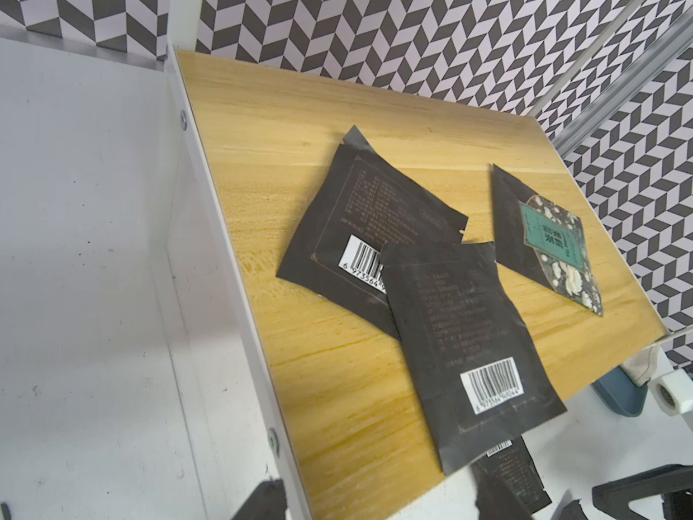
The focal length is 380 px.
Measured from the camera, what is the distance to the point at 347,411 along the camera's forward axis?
13.2 cm

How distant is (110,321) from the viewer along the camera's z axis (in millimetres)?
264

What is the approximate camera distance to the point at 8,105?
0.309 meters

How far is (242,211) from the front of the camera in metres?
0.152

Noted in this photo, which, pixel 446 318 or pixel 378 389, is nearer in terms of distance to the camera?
pixel 378 389

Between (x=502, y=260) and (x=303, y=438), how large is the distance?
15.4 centimetres

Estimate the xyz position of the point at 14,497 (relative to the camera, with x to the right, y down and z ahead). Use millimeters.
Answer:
(-180, 120, 205)

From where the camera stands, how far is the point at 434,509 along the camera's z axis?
29.8 cm

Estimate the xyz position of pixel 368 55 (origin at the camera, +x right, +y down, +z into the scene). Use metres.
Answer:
(0.030, -0.240, 0.475)

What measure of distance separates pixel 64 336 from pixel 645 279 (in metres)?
0.868

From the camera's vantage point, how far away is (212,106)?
0.563 feet

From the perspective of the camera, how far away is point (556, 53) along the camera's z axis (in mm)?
564

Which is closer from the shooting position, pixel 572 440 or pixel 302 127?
pixel 302 127

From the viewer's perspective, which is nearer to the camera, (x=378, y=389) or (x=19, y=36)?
(x=378, y=389)

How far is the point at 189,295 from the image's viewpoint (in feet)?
0.971

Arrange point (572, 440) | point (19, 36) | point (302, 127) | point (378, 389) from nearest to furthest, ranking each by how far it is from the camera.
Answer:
point (378, 389) < point (302, 127) < point (19, 36) < point (572, 440)

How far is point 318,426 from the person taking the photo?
12.5 centimetres

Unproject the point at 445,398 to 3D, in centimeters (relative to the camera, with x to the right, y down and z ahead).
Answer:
(4.0, 5.3, 15.0)

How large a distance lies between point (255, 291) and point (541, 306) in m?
0.166

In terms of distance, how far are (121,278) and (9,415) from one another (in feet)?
0.321

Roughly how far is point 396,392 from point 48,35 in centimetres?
43.7

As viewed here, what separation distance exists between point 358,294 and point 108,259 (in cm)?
22.2

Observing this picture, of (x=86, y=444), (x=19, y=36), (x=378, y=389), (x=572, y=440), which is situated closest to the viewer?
(x=378, y=389)
